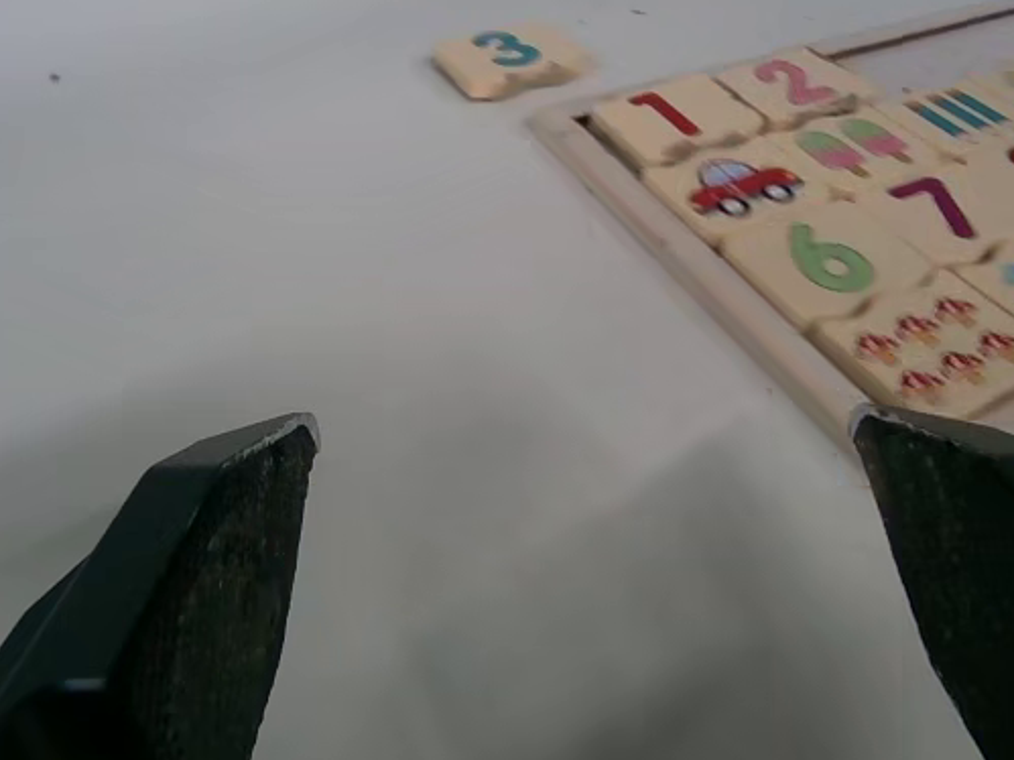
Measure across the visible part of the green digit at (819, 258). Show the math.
Real span ≈ 1.7 cm
Opposite edges: (791, 244), (868, 284)
Span in pixels = √((868 - 791)² + (284 - 244)²) = 87 px
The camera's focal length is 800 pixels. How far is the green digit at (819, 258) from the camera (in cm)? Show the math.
Depth = focal length × real span / span in pixels = 800 × 1.7 / 87 = 15.6 cm
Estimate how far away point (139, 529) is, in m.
0.066
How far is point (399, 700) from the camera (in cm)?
10.2
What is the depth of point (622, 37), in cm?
23.6
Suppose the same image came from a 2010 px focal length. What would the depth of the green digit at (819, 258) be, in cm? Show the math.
Depth = focal length × real span / span in pixels = 2010 × 1.7 / 87 = 39.3 cm
